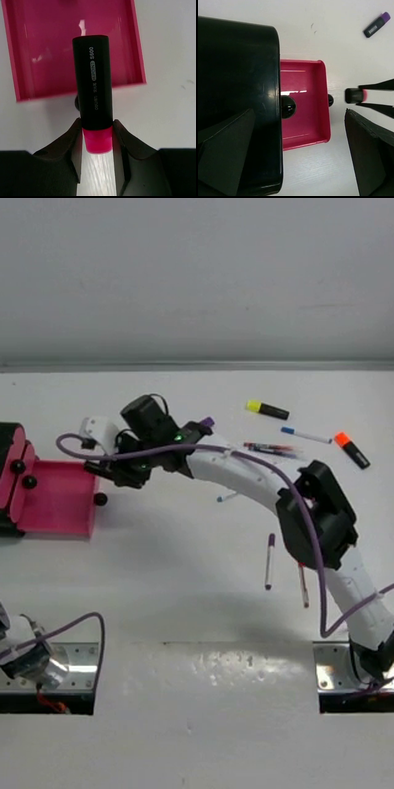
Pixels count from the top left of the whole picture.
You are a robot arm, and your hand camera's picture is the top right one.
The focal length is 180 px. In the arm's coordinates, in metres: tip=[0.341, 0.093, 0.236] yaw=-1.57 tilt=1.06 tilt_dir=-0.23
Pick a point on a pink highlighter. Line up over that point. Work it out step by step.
Pink highlighter: at (355, 95)
Going straight down, the gripper lands at: (282, 114)
Offset right in the image ≈ 0.130 m
Offset up in the image ≈ 0.030 m
Image right, in the arm's axes = (cos(yaw), sin(yaw)) = (cos(-1.57), sin(-1.57)) = (0.001, -1.000)
Image up, in the arm's axes = (-sin(yaw), cos(yaw)) = (1.000, 0.001)
Move = offset right × image right + offset up × image up = 0.130 × (0.001, -1.000) + 0.030 × (1.000, 0.001) = (0.030, -0.130) m
New position = tip + move = (0.341, 0.093) + (0.030, -0.130) = (0.371, -0.037) m
Length of the move = √(0.030² + (-0.130)²) = 0.133 m
Already lined up (within 0.02 m)? 0.133 ≥ 0.02, so no
